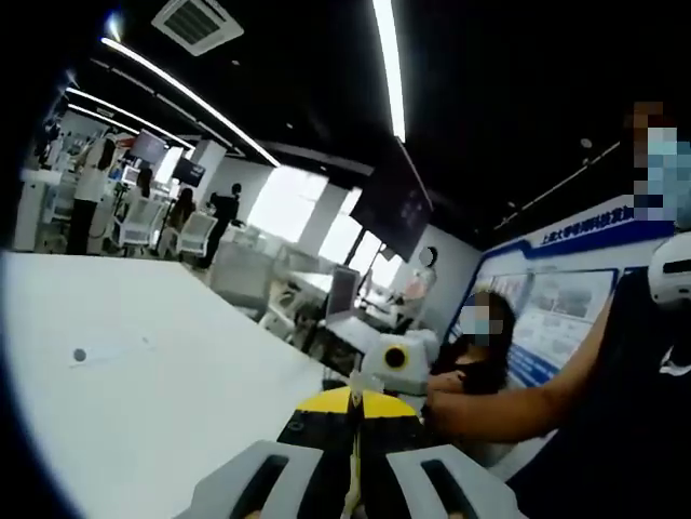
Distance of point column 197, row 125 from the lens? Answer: 334.9 centimetres
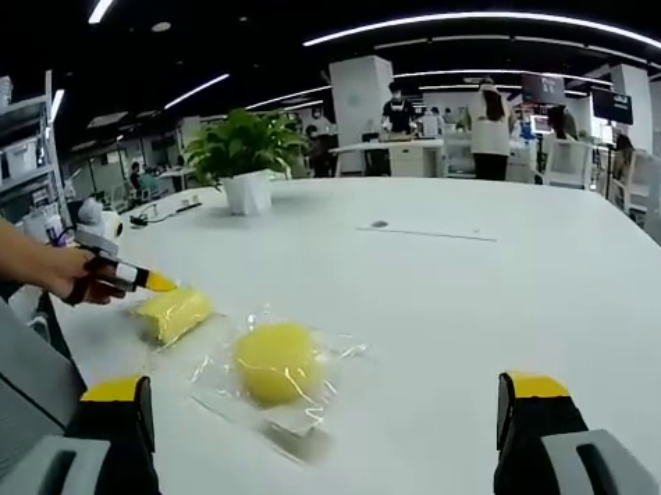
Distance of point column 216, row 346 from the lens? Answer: 31.6 centimetres
